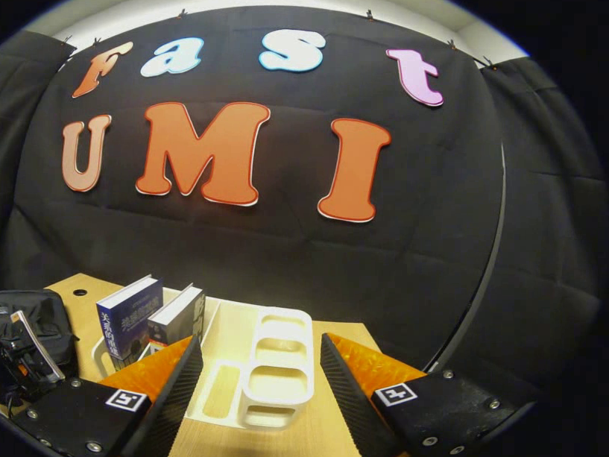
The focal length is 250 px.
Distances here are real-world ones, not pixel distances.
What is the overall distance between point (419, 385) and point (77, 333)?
0.676 m

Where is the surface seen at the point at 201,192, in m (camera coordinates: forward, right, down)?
(0.586, -0.266, -0.111)

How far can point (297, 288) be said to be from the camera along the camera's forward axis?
26.37 inches

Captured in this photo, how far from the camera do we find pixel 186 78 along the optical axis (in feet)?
1.693

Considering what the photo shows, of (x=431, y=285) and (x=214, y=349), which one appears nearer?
(x=214, y=349)

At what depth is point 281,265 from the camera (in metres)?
0.646

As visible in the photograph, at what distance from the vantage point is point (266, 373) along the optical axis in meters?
0.283

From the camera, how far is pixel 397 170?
611 mm

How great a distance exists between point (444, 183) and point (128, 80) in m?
1.075

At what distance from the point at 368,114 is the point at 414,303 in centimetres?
64.8

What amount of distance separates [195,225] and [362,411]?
2.082 ft

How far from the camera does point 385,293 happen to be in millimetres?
681

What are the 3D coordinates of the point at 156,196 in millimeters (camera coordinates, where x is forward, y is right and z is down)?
(582, -409, -110)

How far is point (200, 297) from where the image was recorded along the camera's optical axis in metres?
0.371

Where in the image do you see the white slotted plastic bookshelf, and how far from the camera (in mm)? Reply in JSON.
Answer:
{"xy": [282, 367], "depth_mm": 297}

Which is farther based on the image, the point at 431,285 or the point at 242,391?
the point at 431,285

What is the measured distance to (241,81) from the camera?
53.5cm

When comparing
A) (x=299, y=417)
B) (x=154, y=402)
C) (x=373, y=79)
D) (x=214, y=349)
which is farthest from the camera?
(x=373, y=79)
